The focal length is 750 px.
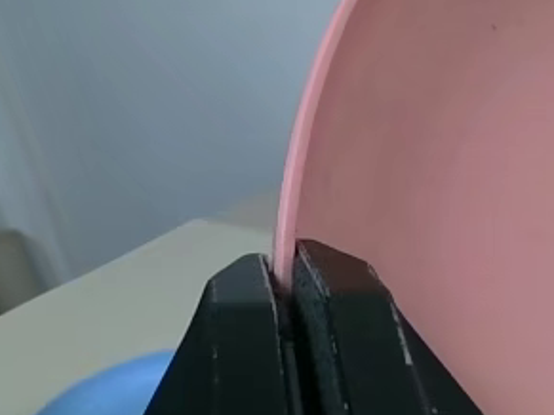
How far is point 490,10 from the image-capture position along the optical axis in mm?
130

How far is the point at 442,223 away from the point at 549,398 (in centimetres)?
3.5

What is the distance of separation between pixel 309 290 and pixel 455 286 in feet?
0.17

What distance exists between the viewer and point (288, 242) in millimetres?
90

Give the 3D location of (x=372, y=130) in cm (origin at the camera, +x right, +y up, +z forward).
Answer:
(1.4, 1.2, 11.6)

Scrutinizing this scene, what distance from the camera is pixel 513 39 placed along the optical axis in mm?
134

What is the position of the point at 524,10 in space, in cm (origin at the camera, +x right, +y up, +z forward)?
(4.2, 3.4, 13.4)

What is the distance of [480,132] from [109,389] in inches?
19.03

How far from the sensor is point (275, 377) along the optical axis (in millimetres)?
69

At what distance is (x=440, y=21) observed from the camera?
0.12 m

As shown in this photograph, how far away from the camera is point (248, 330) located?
0.07m

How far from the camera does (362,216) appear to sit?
0.11 meters

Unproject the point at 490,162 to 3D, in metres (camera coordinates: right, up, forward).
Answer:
(0.036, 0.007, 0.131)

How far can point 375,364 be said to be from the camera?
2.75 inches

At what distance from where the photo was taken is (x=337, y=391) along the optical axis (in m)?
0.07
